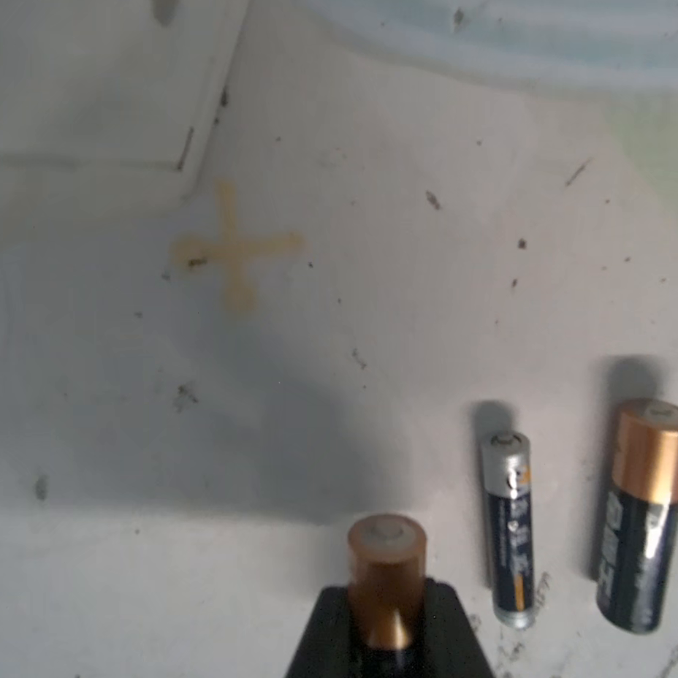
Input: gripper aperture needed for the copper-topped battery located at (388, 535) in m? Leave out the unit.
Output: 0.012
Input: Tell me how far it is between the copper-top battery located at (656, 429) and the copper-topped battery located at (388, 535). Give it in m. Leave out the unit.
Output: 0.056
